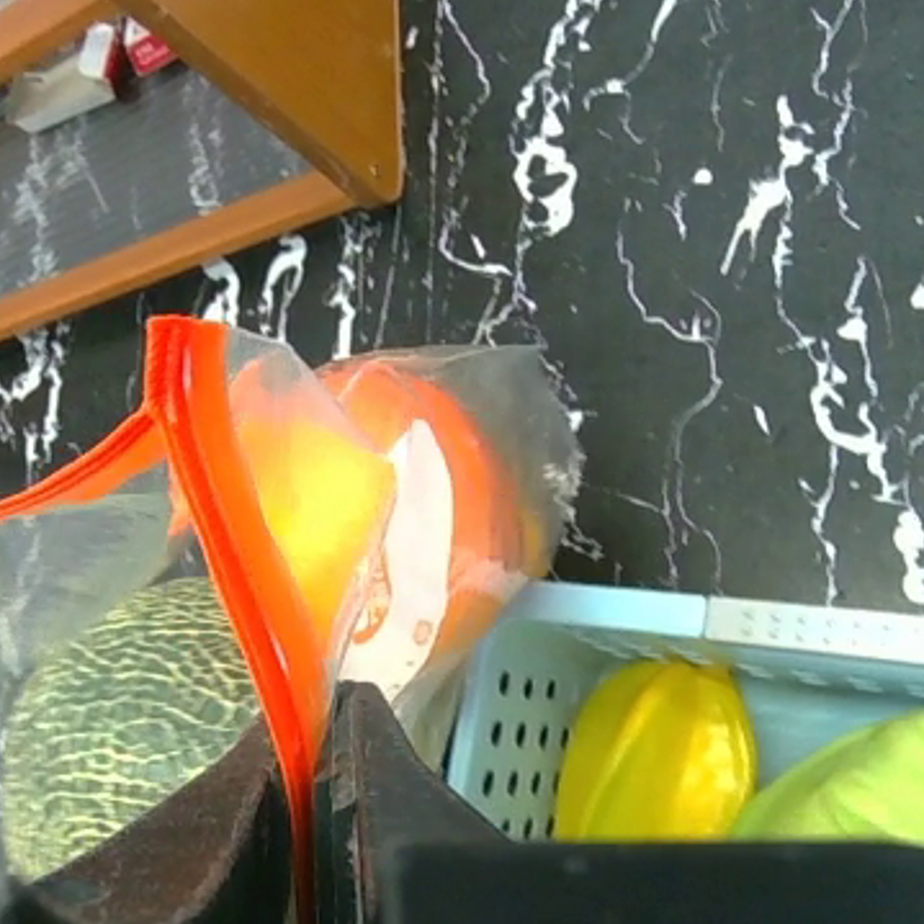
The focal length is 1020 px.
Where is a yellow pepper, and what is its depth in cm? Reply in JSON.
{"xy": [662, 750], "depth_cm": 29.2}
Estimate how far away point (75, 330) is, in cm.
54.3
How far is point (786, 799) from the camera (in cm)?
25.1
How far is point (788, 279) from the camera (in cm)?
34.2
